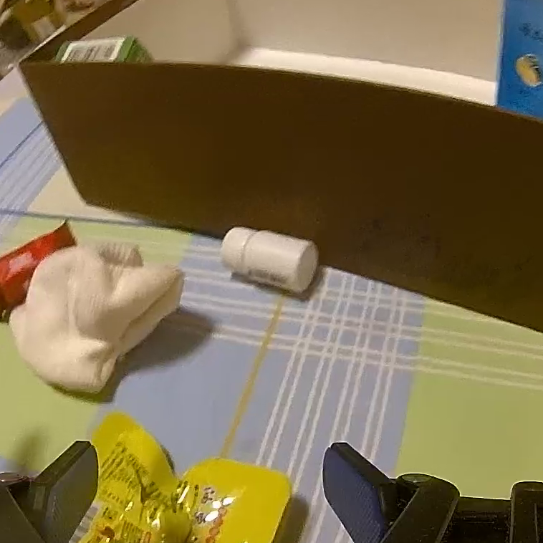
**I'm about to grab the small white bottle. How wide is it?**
2.7 cm

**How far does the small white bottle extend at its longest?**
5.2 cm

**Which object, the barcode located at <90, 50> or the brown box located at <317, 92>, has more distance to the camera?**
the barcode

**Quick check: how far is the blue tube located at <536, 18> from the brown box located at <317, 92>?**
13.0 cm

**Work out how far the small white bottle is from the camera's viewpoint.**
27.5 cm

